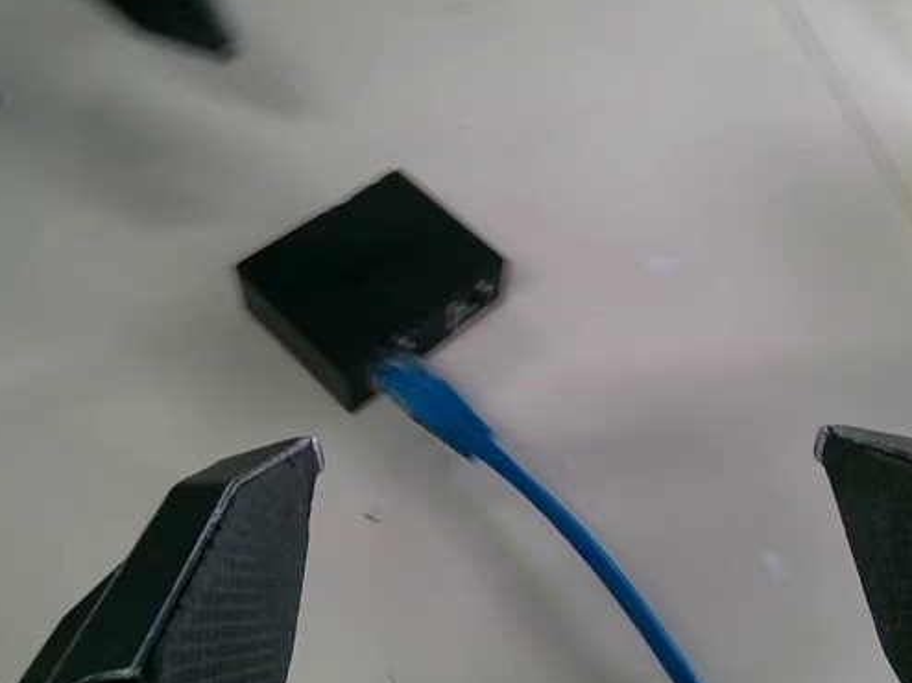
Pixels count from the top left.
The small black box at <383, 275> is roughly 6.1 cm across.
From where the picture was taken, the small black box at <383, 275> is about 19.8 cm away.
